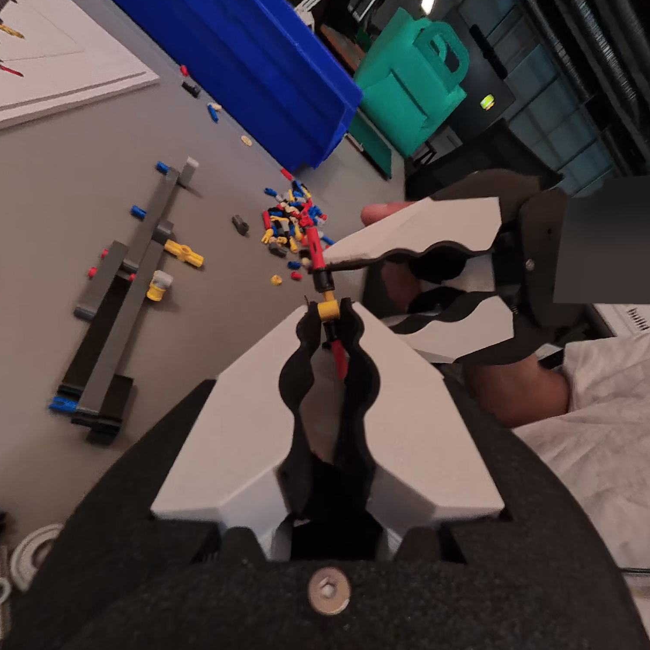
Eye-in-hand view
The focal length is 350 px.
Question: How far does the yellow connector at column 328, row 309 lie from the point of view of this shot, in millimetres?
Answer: Approximately 141 millimetres.

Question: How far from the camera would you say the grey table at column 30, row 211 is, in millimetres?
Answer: Depth: 182 millimetres.

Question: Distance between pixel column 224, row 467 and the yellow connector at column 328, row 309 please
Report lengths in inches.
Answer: approx 3.2 inches

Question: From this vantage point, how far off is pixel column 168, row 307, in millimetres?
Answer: Roughly 204 millimetres.

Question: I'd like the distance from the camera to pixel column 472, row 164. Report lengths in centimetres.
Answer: Its depth is about 128.8 centimetres.

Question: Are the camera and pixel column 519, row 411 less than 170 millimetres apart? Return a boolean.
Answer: False

